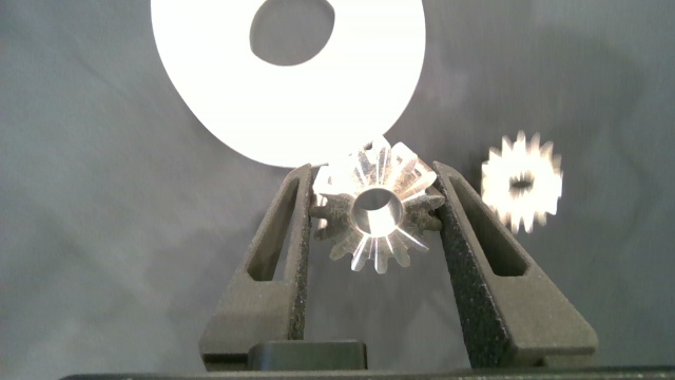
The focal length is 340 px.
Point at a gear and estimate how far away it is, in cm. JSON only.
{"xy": [394, 217], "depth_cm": 10.7}
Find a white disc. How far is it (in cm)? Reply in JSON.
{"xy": [291, 114], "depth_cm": 18.3}
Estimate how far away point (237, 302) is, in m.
0.070
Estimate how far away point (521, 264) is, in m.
0.079
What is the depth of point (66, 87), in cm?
18.8
